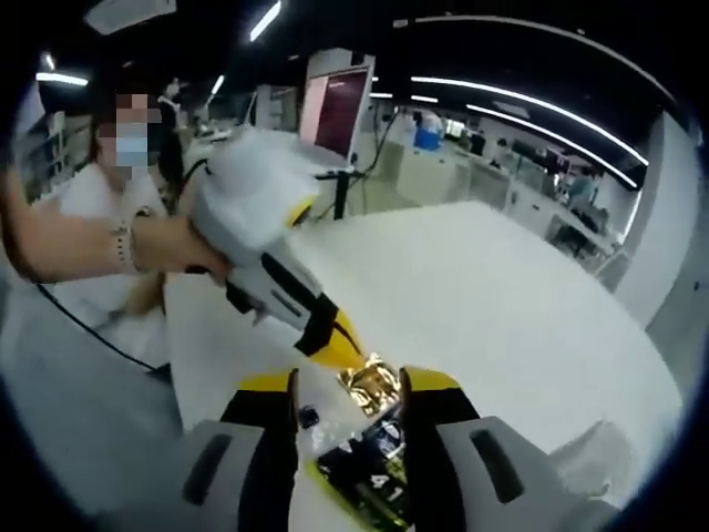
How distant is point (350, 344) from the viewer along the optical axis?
7.25 inches

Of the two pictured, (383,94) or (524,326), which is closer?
(524,326)

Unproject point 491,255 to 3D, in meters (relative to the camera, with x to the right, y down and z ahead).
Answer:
(0.368, -0.030, 0.536)

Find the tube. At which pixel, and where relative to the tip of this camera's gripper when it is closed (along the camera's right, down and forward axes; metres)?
[320, 427], offset (-0.042, 0.105, 0.067)

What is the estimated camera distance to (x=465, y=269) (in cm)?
46.1

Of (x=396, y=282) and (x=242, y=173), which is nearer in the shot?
(x=242, y=173)

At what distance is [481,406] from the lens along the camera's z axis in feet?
0.718

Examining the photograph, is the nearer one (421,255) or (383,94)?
(421,255)

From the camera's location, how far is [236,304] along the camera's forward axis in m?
0.149

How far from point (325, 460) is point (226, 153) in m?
0.255

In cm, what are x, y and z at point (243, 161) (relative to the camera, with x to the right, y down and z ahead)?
(-6.1, -6.0, 11.3)

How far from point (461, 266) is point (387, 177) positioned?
3170 mm

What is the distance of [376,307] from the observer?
13.62 inches

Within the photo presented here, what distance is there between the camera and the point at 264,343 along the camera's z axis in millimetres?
270

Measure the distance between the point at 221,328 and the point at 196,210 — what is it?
0.203 m

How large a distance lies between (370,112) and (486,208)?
369.6 cm

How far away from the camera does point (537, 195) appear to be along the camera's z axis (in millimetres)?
1917

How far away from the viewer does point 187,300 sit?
0.299 m
